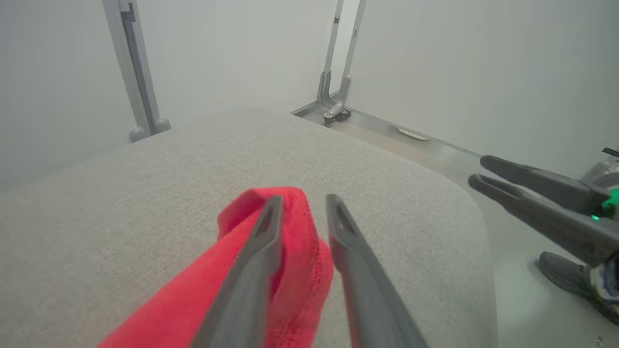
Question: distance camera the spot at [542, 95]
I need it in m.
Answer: 0.709

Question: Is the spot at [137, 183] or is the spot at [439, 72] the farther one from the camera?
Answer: spot at [439, 72]

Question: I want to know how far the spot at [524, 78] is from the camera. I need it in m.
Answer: 0.718

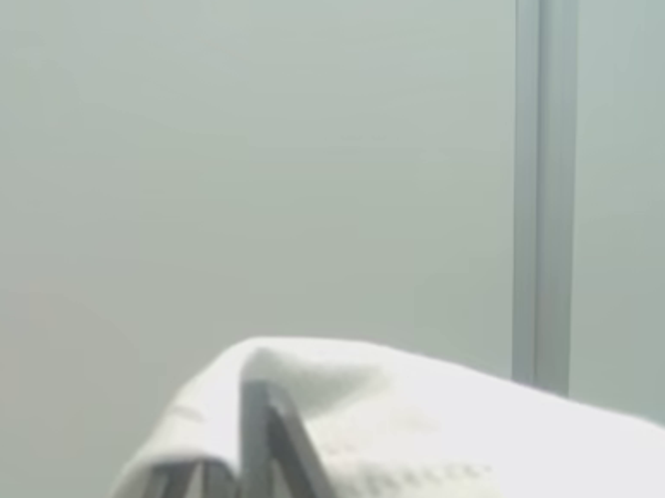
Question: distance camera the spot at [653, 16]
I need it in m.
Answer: 0.754

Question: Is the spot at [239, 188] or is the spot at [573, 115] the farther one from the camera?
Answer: spot at [573, 115]

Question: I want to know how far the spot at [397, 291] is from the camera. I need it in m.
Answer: 0.623

